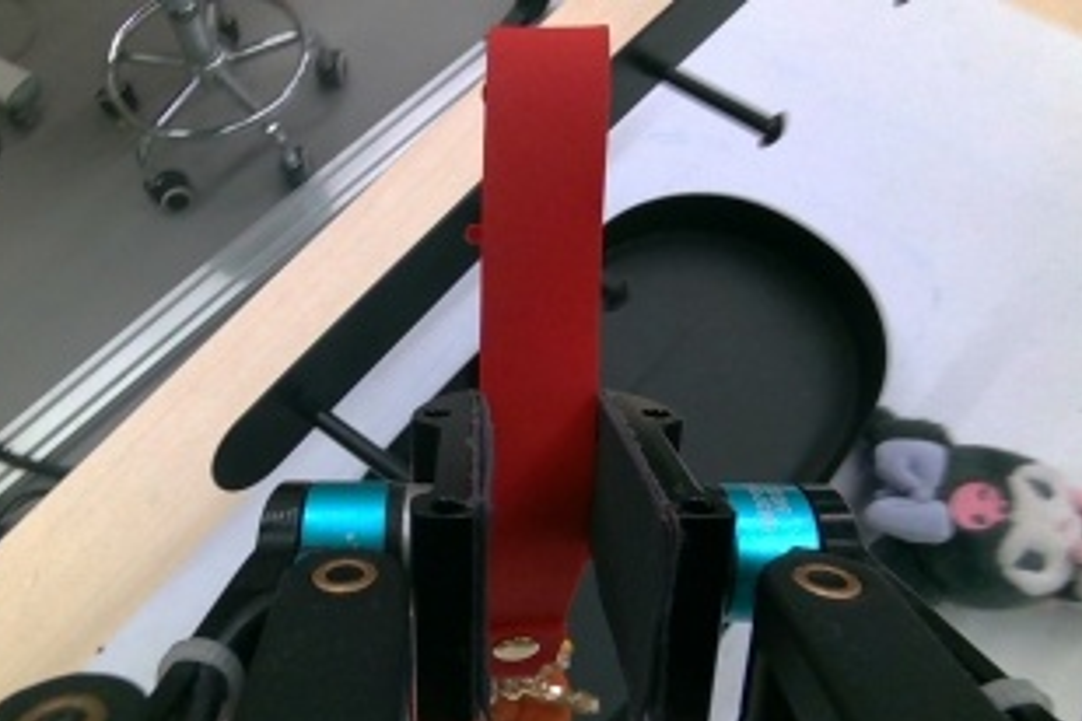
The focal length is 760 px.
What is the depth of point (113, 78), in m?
1.20
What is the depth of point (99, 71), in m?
1.36
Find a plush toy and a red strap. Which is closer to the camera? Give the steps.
Plush toy: at (999, 537), depth ~ 28.6 cm
Red strap: at (544, 61), depth ~ 10.1 cm
Comparison: 10.1 < 28.6
Answer: red strap
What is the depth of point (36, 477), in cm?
105.7
